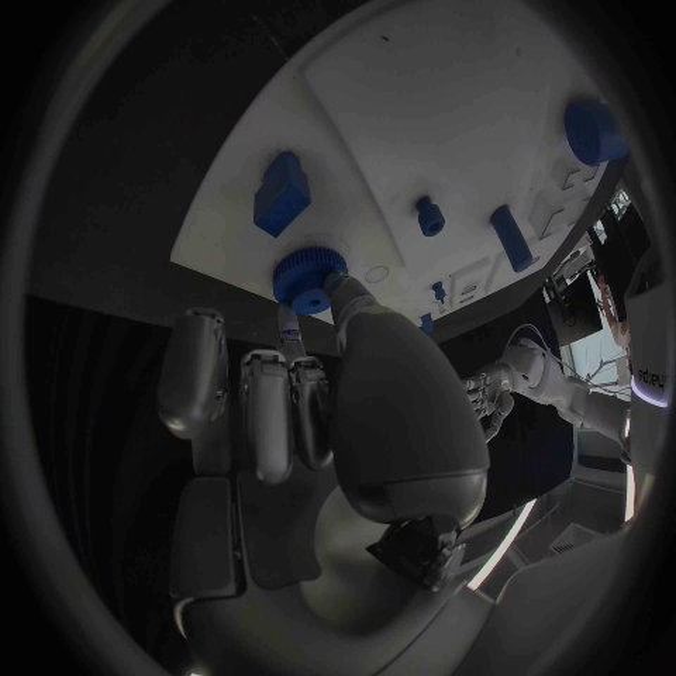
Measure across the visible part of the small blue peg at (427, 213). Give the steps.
True size ≈ 1.7 cm
Opposite edges: (420, 199), (437, 233)
Apparent size = √((437 − 420)² + (233 − 199)²) = 38 px
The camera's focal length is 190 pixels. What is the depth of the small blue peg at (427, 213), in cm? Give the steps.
Depth = focal length × true size ÷ apparent size = 190 × 1.7 ÷ 38 = 8.5 cm
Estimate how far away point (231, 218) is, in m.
0.086
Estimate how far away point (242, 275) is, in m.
0.126
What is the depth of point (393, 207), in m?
0.087
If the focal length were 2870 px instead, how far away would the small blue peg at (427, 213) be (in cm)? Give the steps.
Depth = focal length × true size ÷ apparent size = 2870 × 1.7 ÷ 38 = 128.4 cm
